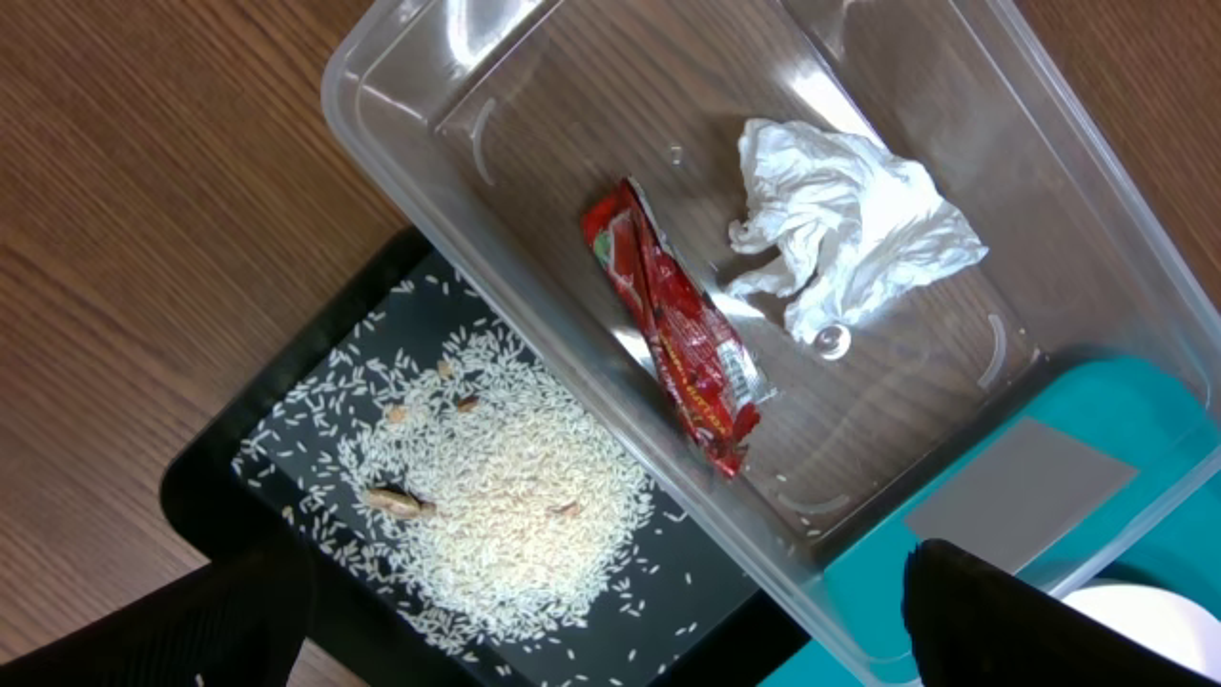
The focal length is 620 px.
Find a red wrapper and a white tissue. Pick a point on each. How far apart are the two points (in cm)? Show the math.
Red wrapper: at (710, 378), depth ≈ 29.0 cm
White tissue: at (859, 220), depth ≈ 24.6 cm
Difference across the image ≈ 8.4 cm
Depth difference = 29.0 - 24.6 = 4.4 cm
Distance = √(difference across the image² + depth difference²) = √(8.4² + 4.4²) = 9.5 cm
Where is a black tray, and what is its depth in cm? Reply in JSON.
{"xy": [226, 497], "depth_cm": 30.2}
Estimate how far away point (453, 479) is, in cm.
31.6
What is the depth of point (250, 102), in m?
0.28
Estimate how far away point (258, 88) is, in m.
0.28
